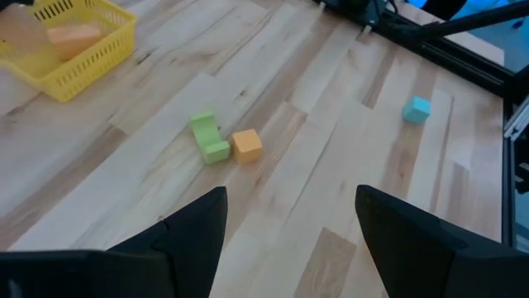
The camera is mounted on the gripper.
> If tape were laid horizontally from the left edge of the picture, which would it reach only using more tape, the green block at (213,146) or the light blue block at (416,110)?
The light blue block.
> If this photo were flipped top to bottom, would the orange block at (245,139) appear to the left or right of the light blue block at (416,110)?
Left.
